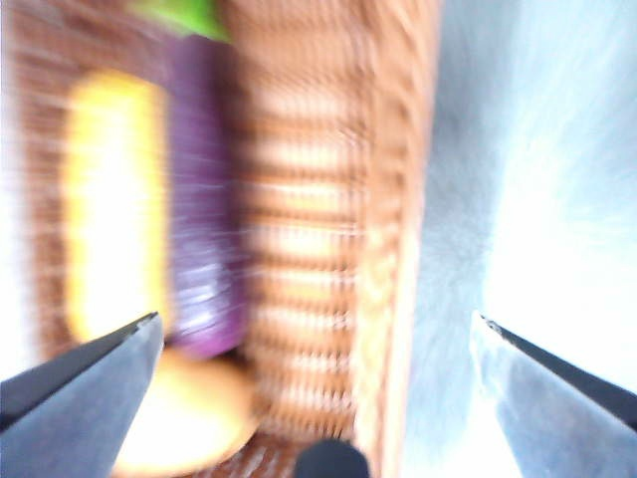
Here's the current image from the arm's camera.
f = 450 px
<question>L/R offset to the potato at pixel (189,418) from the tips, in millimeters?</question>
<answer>30 mm left</answer>
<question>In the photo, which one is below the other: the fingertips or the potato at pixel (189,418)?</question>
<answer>the potato at pixel (189,418)</answer>
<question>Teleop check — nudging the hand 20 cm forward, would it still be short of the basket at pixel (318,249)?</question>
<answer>no</answer>
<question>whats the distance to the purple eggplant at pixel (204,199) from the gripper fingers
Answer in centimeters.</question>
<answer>8.7 cm</answer>
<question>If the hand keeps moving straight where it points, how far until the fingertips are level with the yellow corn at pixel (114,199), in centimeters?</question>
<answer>8.2 cm</answer>
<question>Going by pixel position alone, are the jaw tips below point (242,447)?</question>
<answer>no</answer>
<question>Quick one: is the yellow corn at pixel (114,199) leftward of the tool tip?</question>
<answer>yes</answer>
